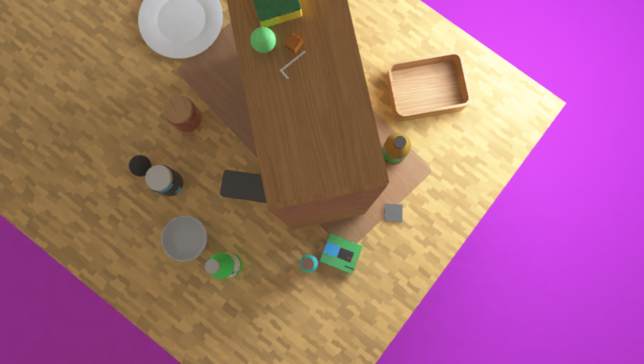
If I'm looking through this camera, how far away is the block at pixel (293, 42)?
~2.9 feet

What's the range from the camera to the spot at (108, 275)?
~4.6 feet

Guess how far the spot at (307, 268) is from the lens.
~4.2 feet

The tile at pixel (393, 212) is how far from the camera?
~4.6 feet

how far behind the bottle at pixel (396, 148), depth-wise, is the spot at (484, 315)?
~2.3 feet

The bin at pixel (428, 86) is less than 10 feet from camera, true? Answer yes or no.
Yes

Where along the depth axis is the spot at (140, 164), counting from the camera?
~4.6 feet

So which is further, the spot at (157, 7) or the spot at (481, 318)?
The spot at (481, 318)

